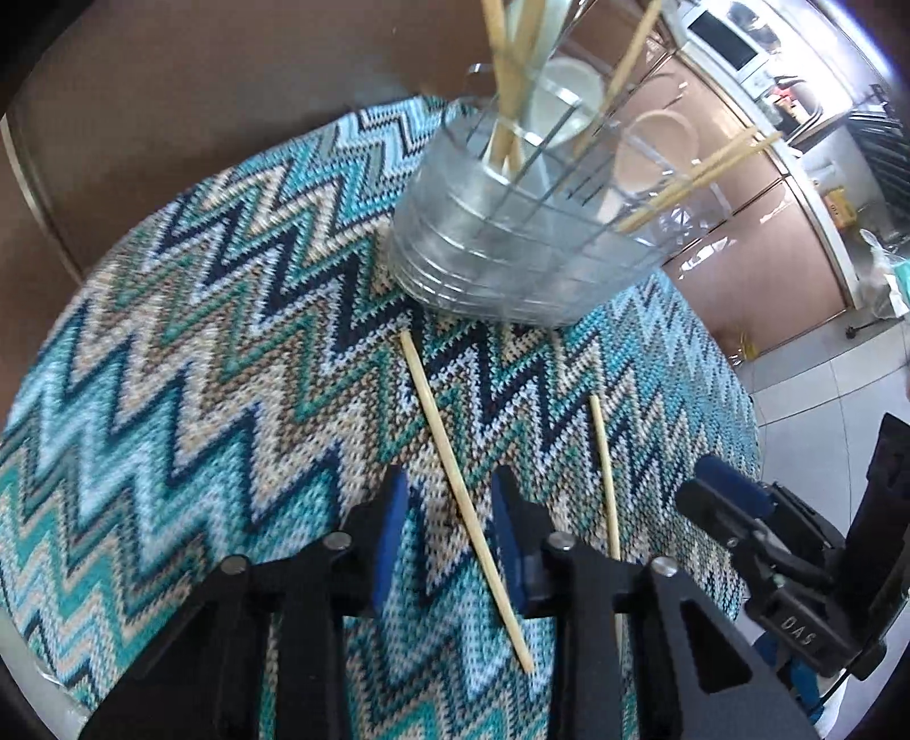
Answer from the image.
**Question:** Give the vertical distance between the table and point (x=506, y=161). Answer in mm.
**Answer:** about 96 millimetres

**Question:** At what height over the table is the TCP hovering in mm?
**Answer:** about 28 millimetres

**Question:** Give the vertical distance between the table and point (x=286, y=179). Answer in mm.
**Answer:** about 0 millimetres

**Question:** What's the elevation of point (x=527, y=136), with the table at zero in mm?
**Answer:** about 108 millimetres

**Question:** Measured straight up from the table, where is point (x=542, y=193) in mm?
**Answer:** about 93 millimetres

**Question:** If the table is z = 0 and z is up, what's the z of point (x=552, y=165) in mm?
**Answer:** about 104 millimetres

